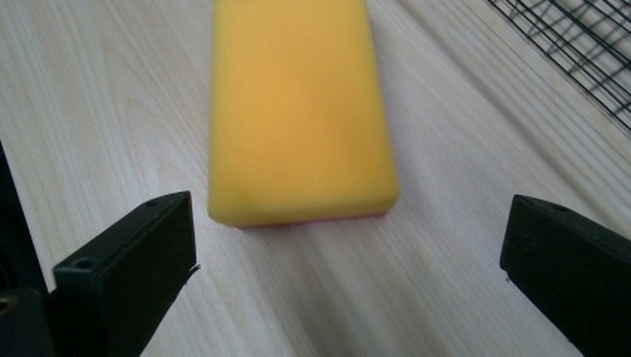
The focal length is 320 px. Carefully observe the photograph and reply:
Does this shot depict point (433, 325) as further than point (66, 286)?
Yes

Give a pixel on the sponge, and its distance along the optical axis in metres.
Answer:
(298, 112), 0.125 metres

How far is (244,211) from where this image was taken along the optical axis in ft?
0.385

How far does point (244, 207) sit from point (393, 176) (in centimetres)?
5.5

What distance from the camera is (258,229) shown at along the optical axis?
0.478 feet

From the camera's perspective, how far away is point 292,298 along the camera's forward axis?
0.136 meters

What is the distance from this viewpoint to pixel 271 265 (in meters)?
0.141

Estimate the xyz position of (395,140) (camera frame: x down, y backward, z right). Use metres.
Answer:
(-0.018, -0.152, 0.038)

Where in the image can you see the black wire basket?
[581, 51]

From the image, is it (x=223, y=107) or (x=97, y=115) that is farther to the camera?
(x=97, y=115)

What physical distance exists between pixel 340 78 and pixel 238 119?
43 millimetres

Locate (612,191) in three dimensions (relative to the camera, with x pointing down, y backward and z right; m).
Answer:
(0.006, -0.137, 0.127)

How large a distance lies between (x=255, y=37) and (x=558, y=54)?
0.480 ft

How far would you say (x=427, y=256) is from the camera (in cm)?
13.6

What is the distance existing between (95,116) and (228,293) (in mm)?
119

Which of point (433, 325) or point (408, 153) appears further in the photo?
point (408, 153)

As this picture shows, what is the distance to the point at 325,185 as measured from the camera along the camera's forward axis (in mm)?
116

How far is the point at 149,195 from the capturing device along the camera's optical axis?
0.511 ft

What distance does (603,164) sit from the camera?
14.0cm
